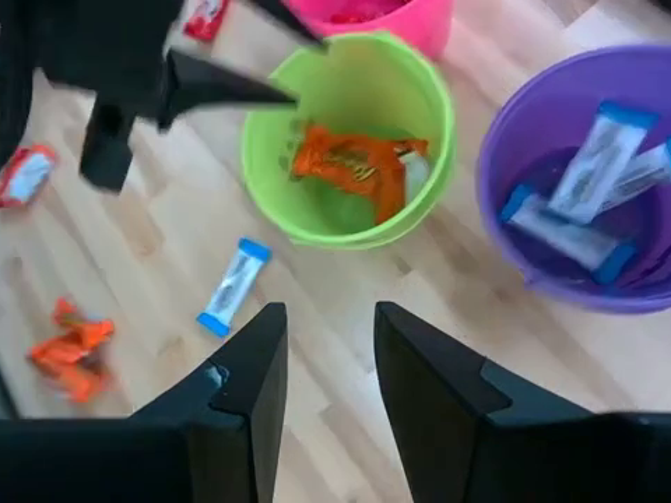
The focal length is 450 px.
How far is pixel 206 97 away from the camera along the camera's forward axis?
224mm

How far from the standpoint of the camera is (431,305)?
38.9 centimetres

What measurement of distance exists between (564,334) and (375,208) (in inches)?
6.91

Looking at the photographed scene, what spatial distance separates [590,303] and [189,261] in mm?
354

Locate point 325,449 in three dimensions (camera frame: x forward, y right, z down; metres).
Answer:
(0.397, -0.010, 0.172)

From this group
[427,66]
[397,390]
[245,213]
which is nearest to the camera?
[397,390]

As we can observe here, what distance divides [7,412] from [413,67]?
57.3 centimetres

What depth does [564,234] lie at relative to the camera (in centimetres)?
34.9

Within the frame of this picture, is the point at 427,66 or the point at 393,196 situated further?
the point at 393,196

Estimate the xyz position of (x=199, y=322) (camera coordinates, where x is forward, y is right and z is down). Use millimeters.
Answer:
(437, -134, 69)

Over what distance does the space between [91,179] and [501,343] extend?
31.3 cm

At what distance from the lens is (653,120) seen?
1.011 feet

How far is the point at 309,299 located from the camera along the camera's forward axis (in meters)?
0.419

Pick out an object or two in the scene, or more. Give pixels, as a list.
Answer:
- pink cup (378, 21)

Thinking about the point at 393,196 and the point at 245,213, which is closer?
the point at 393,196

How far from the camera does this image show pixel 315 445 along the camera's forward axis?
0.400 m

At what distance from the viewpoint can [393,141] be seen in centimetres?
39.5

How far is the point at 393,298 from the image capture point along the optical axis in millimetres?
399
